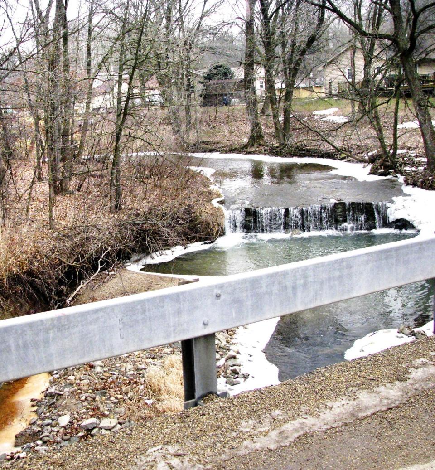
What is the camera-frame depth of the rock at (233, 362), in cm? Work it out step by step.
Edges: (225, 362), (239, 362)
Physical size across the line of sight ≈ 17.0 cm
Size in the image = 239 - 225 = 14 px
Focal length ≈ 520 px
Depth = focal length · physical size / size in the image = 520 · 17.0 / 14 = 631.4 cm
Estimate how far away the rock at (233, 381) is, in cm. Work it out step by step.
Edges: (225, 381), (241, 382)
Physical size across the line of sight ≈ 16.7 cm
Size in the image = √((241 - 225)² + (382 - 381)²) = 16 px
Depth = focal length · physical size / size in the image = 520 · 16.7 / 16 = 542.8 cm
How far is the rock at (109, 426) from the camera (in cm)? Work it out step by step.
Edges: (99, 424), (117, 424)
Physical size across the line of sight ≈ 16.0 cm
Size in the image = 117 - 99 = 18 px
Depth = focal length · physical size / size in the image = 520 · 16.0 / 18 = 462.2 cm
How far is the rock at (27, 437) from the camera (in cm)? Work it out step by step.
Edges: (14, 439), (41, 431)
Physical size across the line of sight ≈ 25.4 cm
Size in the image = √((41 - 14)² + (439 - 431)²) = 28 px
Depth = focal length · physical size / size in the image = 520 · 25.4 / 28 = 471.7 cm
